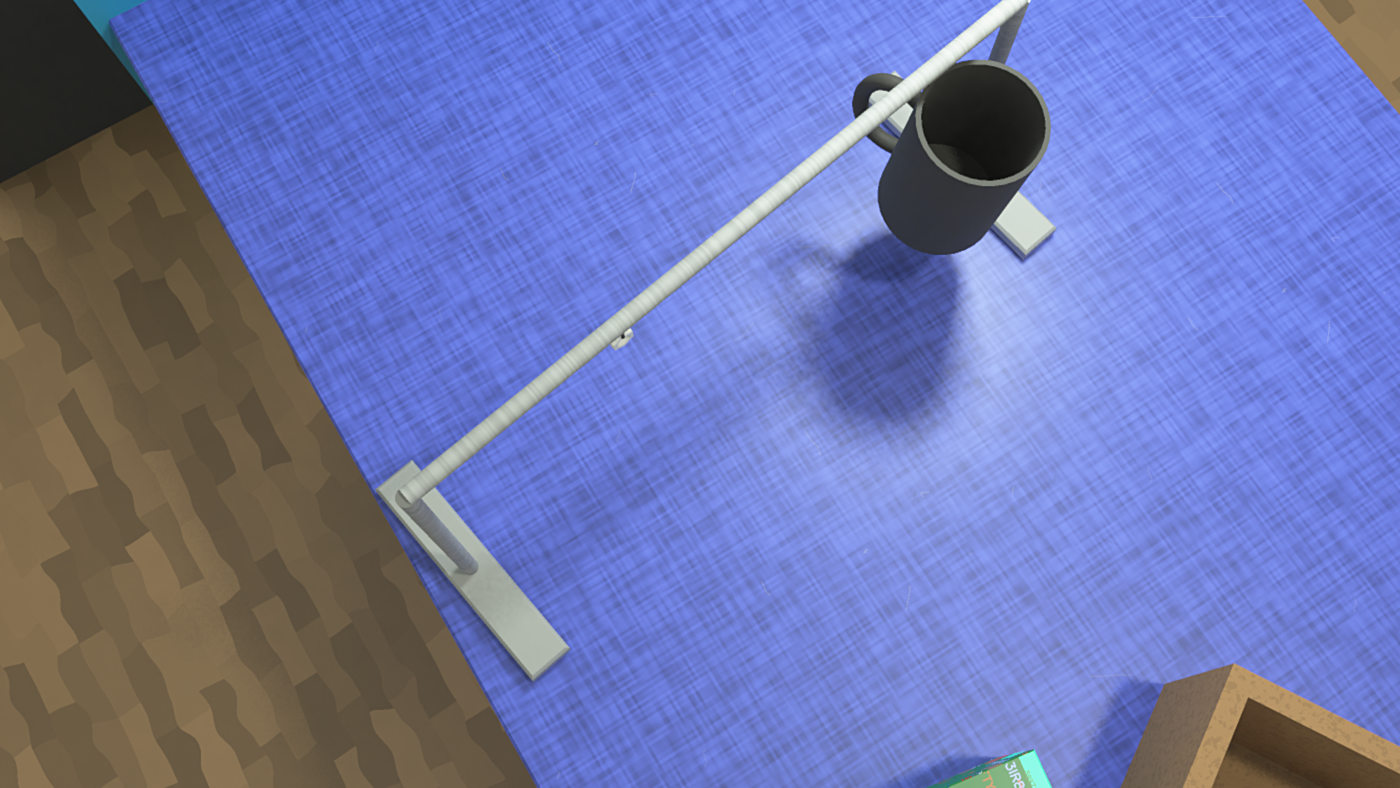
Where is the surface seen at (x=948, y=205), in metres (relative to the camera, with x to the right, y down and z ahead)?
(0.141, -0.107, 0.792)

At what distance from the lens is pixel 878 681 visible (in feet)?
2.854

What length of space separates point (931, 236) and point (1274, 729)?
0.341 meters

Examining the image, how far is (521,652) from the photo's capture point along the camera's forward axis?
34.02 inches

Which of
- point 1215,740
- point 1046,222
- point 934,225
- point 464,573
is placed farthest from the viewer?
point 1046,222

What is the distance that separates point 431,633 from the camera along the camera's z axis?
68.66 inches

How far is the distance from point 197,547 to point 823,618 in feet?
3.766

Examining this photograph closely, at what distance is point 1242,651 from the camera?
875 millimetres

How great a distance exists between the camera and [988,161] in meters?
0.866

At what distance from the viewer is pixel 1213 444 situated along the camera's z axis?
2.998 feet

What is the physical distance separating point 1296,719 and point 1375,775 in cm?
6.5

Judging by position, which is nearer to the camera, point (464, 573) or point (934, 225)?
point (934, 225)

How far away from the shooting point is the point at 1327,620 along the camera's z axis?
0.880 meters

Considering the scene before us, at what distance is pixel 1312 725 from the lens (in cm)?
74.5

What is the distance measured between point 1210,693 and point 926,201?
0.316m

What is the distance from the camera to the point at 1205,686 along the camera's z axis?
0.784 m

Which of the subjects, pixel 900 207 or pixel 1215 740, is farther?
pixel 900 207

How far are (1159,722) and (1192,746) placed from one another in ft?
0.278

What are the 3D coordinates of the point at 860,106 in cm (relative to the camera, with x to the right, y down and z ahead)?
(9.5, -17.0, 82.8)

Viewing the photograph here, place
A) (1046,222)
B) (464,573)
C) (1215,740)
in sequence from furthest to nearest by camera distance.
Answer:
(1046,222)
(464,573)
(1215,740)

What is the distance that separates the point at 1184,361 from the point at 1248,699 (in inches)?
10.18

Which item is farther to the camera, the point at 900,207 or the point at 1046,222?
the point at 1046,222

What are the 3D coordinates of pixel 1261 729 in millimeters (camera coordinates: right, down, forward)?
(320, 191, 796)
